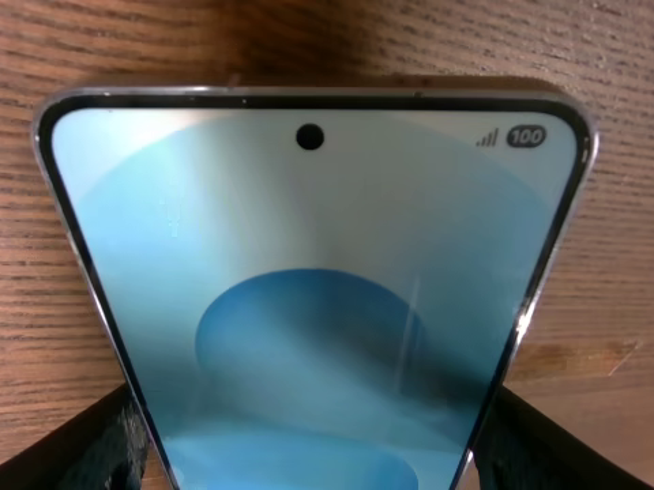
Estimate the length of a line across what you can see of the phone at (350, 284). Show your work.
True span ≈ 6.9 cm
Edge pixels: (89, 284), (540, 284)
Span in pixels = 540 − 89 = 451 px
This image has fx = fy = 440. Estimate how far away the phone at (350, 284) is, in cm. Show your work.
Distance = focal length × true span / span in pixels = 440 × 6.9 / 451 = 6.7 cm
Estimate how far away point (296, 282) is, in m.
0.067
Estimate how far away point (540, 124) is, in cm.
5.5
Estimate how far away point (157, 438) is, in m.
0.088
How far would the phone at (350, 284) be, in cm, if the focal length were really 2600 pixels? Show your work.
Distance = focal length × true span / span in pixels = 2600 × 6.9 / 451 = 39.8 cm
